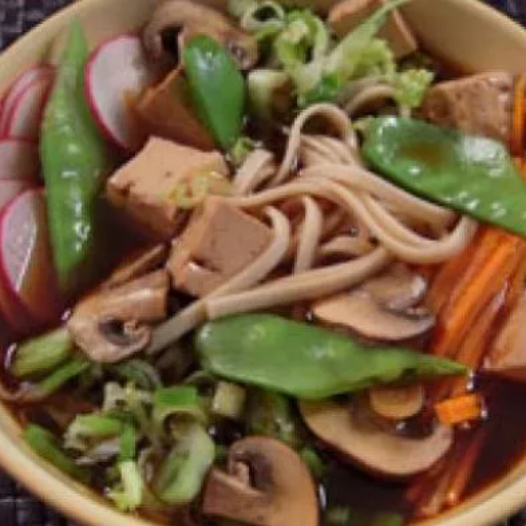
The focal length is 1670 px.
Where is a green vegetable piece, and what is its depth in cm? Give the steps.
Position in the image: (72, 169)
Opposite edges: (70, 27), (75, 289)
Size in pixels = sqrt((75 - 70)^2 + (289 - 27)^2) = 262 px
Actual size ≈ 7.1 cm
Distance from the camera = focal length * actual size / size in pixels = 1670 * 7.1 / 262 = 45.3 cm
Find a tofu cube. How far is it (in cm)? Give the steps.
Position in the image: (158, 184)
Opposite edges: (125, 213), (200, 150)
Size in pixels = sqrt((200 - 125)^2 + (213 - 150)^2) = 98 px
Actual size ≈ 2.6 cm
Distance from the camera = focal length * actual size / size in pixels = 1670 * 2.6 / 98 = 44.3 cm
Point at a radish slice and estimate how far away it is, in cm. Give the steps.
Position in the image: (28, 257)
Opposite edges: (16, 197), (43, 324)
Size in pixels = sqrt((43 - 16)^2 + (324 - 197)^2) = 130 px
Actual size ≈ 3.5 cm
Distance from the camera = focal length * actual size / size in pixels = 1670 * 3.5 / 130 = 45.0 cm
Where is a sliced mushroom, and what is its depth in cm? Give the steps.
Position in the image: (374, 442)
Opposite edges: (303, 418), (436, 461)
Size in pixels = sqrt((436 - 303)^2 + (461 - 418)^2) = 140 px
Actual size ≈ 3.6 cm
Distance from the camera = focal length * actual size / size in pixels = 1670 * 3.6 / 140 = 42.9 cm
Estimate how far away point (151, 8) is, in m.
0.495
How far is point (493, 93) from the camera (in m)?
0.473
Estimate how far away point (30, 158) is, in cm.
46.6
